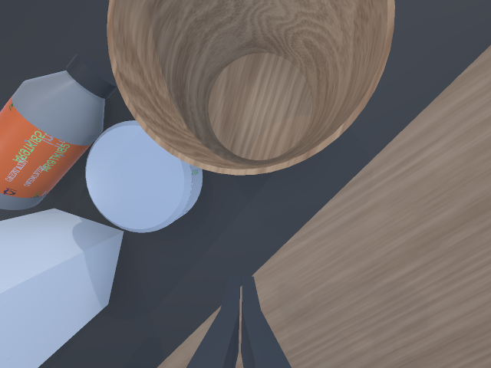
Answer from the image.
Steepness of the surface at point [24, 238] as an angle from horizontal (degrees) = 90
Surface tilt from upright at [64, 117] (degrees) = 40
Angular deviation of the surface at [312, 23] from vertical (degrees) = 1
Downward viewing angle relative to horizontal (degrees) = 81
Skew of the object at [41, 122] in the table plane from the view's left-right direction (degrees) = 43
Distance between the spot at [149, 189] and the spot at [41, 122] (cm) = 8.1
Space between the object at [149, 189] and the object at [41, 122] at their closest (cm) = 0.8
